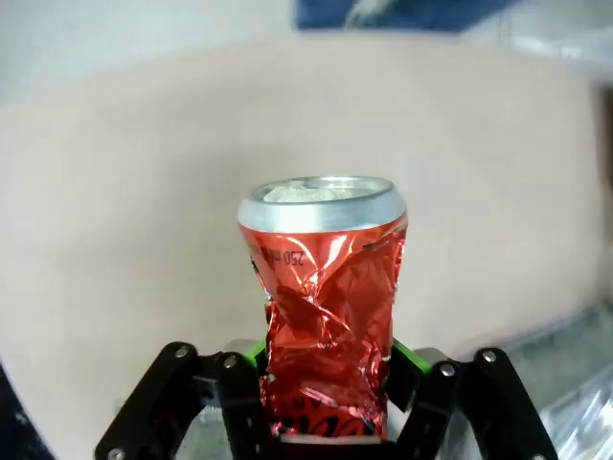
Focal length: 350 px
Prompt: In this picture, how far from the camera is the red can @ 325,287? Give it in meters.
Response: 0.094

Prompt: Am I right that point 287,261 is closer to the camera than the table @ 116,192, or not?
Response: Yes

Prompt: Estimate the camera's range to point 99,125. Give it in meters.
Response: 0.228

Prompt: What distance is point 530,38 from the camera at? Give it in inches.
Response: 10.2

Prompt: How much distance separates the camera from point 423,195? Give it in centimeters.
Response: 26.7

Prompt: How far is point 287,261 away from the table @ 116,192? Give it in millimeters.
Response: 209

